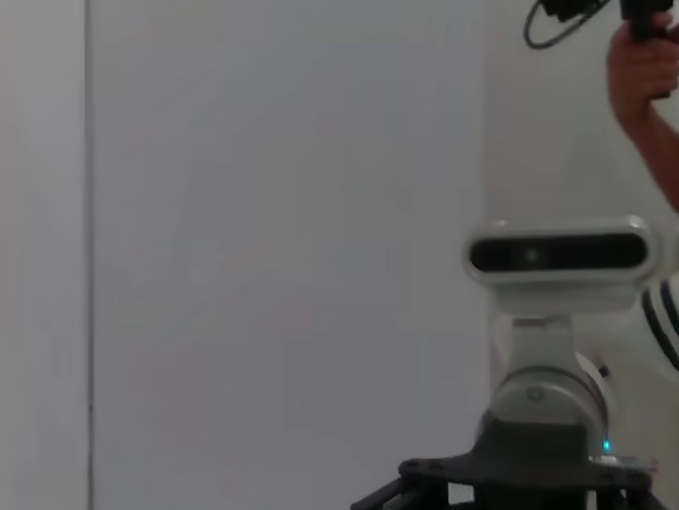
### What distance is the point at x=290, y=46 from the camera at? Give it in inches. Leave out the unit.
34.0

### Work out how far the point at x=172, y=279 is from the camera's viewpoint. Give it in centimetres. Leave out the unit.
88.6

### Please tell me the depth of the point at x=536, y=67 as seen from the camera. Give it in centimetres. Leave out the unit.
172.4

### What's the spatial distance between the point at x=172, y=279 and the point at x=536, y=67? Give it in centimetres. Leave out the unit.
105.9

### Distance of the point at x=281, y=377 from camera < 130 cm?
Yes.

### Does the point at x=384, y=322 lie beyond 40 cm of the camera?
Yes.

